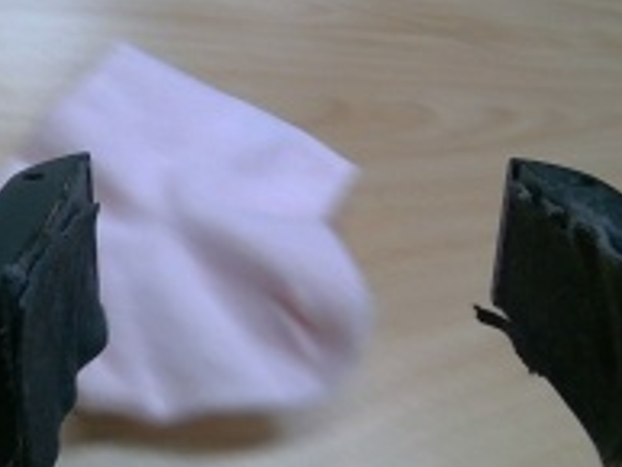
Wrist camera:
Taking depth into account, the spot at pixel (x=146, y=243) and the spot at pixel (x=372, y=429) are 7.0cm apart.
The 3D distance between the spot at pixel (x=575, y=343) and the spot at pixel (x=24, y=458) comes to 6.5cm.
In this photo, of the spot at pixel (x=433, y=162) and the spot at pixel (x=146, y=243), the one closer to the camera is the spot at pixel (x=146, y=243).
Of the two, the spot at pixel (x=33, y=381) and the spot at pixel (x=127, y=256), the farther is the spot at pixel (x=127, y=256).
